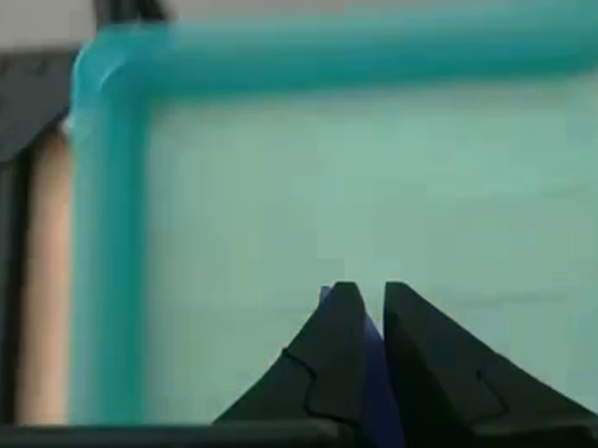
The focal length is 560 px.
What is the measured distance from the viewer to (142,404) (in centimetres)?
26.4

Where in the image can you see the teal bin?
(111, 245)

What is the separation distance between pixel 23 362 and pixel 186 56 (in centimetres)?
16.5

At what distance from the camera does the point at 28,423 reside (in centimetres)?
26.4

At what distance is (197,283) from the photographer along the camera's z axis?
27.5cm

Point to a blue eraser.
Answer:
(374, 374)

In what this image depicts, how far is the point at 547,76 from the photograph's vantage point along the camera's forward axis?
28.3 centimetres

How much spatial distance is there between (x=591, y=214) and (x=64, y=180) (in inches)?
10.49

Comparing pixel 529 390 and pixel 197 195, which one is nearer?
pixel 529 390

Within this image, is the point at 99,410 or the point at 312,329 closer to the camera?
the point at 312,329

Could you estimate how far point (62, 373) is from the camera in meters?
0.270

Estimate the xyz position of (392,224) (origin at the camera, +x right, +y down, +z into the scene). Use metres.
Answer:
(0.046, 0.000, 0.273)

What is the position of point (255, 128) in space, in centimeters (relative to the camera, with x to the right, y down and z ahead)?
(-2.2, -4.9, 28.9)

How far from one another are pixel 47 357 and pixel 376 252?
16.6 centimetres

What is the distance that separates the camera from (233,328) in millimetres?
269

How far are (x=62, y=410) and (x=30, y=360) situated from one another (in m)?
0.029

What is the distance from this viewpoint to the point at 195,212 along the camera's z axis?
0.926 feet

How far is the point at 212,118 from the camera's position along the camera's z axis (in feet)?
0.958

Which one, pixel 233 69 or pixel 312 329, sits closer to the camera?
pixel 312 329
